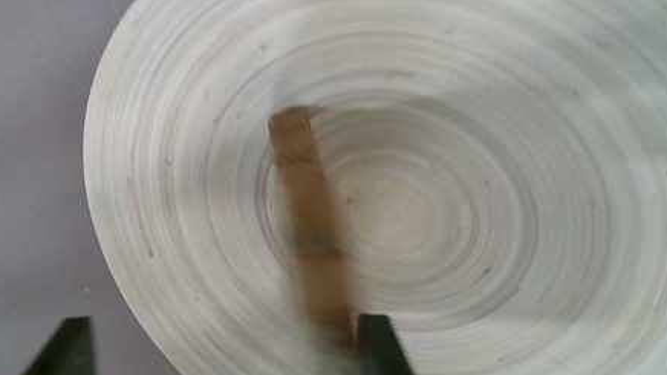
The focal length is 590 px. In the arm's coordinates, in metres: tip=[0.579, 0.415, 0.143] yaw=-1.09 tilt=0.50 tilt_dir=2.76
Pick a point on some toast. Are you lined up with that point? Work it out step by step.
Toast: at (308, 204)
Spot straight below the gripper: (292, 229)
Offset right in the image ≈ 0.003 m
Offset up in the image ≈ 0.006 m
Image right, in the arm's axes = (cos(yaw), sin(yaw)) = (cos(-1.09), sin(-1.09)) = (0.462, -0.887)
Image up, in the arm's axes = (-sin(yaw), cos(yaw)) = (0.887, 0.462)
Move = offset right × image right + offset up × image up = 0.003 × (0.462, -0.887) + 0.006 × (0.887, 0.462) = (0.007, 0.000) m
Target = tip + move = (0.579, 0.415) + (0.007, 0.000) = (0.586, 0.415) m
Distance to move = √(0.007² + 0.000²) = 0.007 m
Lined up (within 0.02 m)? 0.007 < 0.02, so yes
